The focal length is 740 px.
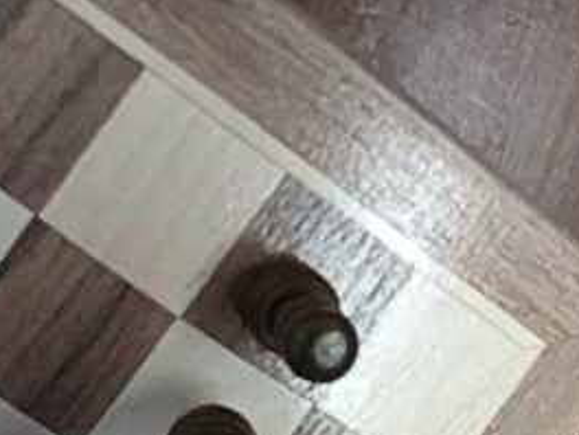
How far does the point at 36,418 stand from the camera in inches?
4.77

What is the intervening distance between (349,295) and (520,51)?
0.070m

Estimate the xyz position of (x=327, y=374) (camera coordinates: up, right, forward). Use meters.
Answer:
(-0.022, 0.006, 0.102)

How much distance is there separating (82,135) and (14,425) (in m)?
0.052

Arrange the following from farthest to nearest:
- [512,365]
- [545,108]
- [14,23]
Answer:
[545,108] → [512,365] → [14,23]

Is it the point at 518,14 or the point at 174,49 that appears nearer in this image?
the point at 174,49

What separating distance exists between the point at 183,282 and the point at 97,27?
0.147 ft

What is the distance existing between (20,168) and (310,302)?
5.2 cm

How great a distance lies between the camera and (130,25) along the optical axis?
0.116m

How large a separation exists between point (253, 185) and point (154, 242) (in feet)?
0.062

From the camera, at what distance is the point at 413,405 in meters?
0.135

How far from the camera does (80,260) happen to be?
119 millimetres

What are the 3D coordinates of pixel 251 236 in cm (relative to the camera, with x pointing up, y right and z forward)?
(-0.3, -0.6, 12.5)

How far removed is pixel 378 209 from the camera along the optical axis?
129mm

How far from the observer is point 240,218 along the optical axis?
124 mm

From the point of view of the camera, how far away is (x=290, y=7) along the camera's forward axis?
0.122 metres

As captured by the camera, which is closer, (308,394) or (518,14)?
(308,394)

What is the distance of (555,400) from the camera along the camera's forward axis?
0.466 feet

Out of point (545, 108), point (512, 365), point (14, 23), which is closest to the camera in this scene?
point (14, 23)

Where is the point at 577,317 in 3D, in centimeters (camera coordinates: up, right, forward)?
(-2.1, 5.8, 14.1)

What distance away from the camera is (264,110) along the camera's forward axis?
123mm

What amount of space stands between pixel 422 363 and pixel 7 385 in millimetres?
74

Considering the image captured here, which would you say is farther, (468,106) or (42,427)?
(468,106)
